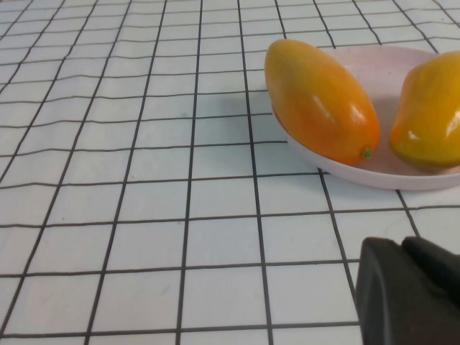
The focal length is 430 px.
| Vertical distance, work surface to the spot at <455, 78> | 0.058 m. |
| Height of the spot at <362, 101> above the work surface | 0.050 m. |
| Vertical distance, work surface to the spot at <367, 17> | 0.000 m. |
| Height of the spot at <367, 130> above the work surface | 0.041 m. |
